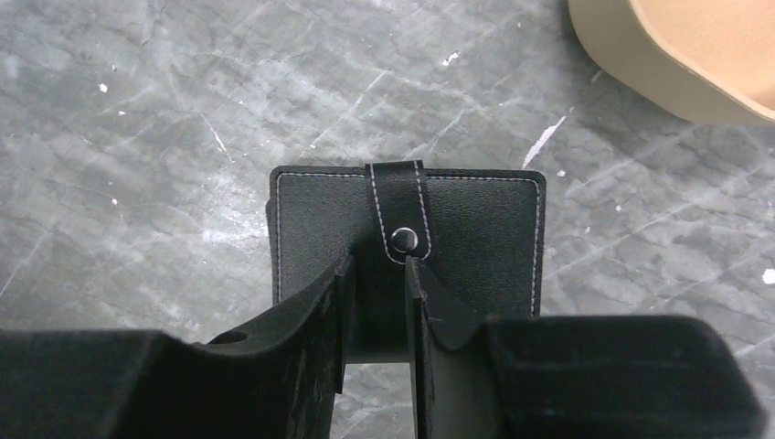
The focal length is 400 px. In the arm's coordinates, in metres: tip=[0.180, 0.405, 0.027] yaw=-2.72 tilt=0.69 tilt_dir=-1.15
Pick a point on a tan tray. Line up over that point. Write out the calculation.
Tan tray: pixel (711, 50)
Spot straight below the gripper: (379, 264)
Gap right in the image ≈ 0.126 m
Gap up in the image ≈ 0.080 m
Image right, in the arm's axes = (cos(yaw), sin(yaw)) = (cos(-2.72), sin(-2.72)) = (-0.912, -0.409)
Image up, in the arm's axes = (-sin(yaw), cos(yaw)) = (0.409, -0.912)
Move = gap right × image right + gap up × image up = 0.126 × (-0.912, -0.409) + 0.080 × (0.409, -0.912) = (-0.082, -0.124) m
Goal = tip + move = (0.180, 0.405) + (-0.082, -0.124) = (0.098, 0.281) m
Distance to move = √((-0.082)² + (-0.124)²) = 0.149 m
Already lined up (within 0.02 m)? 0.149 ≥ 0.02, so no
